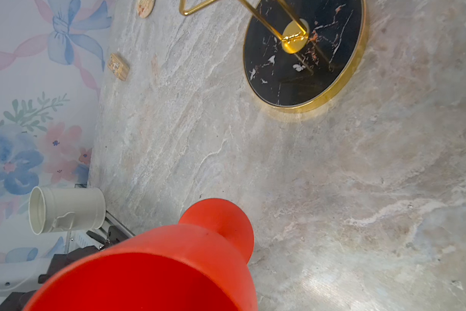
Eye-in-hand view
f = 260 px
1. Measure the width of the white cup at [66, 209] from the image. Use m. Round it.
0.09 m
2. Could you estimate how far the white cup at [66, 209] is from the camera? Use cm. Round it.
52 cm
